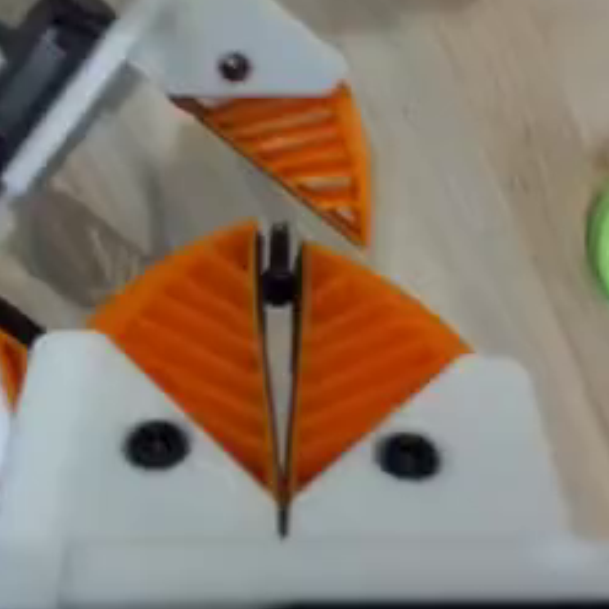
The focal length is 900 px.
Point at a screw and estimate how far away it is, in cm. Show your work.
Location: (158, 443)
Edge pixels: (124, 445), (187, 445)
Size in the image = 187 - 124 = 63 px
Physical size: about 1.0 cm
Depth = focal length * physical size / size in the image = 900 * 1.0 / 63 = 14.3 cm
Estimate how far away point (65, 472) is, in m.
0.14
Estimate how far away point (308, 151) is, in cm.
27.2
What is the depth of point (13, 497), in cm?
13.3
